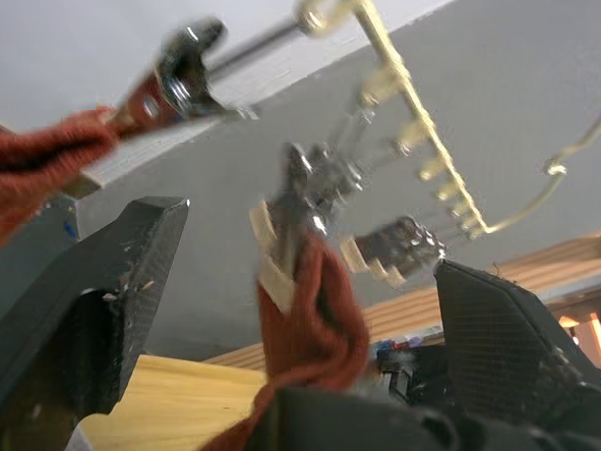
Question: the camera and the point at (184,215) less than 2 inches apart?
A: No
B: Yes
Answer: A

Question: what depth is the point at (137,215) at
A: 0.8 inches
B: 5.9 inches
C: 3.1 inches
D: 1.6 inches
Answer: C

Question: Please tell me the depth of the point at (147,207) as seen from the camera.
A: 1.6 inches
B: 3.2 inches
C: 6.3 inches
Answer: B

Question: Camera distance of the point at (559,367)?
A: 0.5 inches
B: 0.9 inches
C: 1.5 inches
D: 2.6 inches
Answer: D

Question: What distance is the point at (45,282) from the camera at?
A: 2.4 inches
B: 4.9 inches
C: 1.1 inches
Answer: A

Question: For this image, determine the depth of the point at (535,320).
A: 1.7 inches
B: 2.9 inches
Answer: B

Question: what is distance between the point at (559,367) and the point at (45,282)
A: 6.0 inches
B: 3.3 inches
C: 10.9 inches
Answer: B

